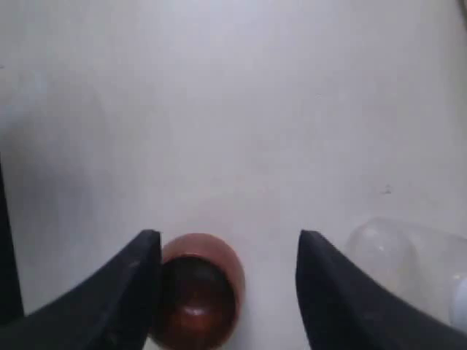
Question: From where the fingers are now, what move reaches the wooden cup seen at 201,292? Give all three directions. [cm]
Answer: left: 2.4 centimetres, down: 13.6 centimetres, forward: 14.1 centimetres

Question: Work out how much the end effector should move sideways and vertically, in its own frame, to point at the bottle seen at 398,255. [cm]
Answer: right: 14.1 centimetres, down: 11.0 centimetres

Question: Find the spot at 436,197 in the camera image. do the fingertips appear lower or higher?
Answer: lower

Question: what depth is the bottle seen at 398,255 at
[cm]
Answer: 30.5 centimetres

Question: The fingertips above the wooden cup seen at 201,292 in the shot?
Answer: yes

